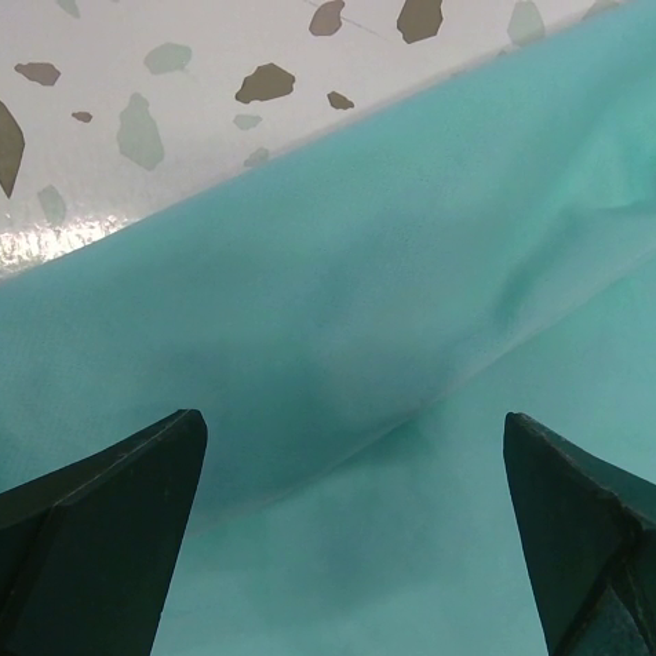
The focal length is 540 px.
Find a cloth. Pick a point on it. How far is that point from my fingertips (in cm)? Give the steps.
Where the fingertips would meet: at (352, 424), depth ≈ 14.8 cm
Cloth: at (564, 237), depth ≈ 19.9 cm
Forward = object depth − fingertip depth = 19.9 − 14.8 = 5.1 cm
Right of the fingertips ≈ 7.6 cm
Down from the fingertips ≈ -6.1 cm
Straight-line distance = √(forward² + right² + down²) = √(5.1² + 7.6² + (-6.1)²) = 11.0 cm
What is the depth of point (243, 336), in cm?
17.6
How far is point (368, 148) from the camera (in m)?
0.18
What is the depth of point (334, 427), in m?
0.19
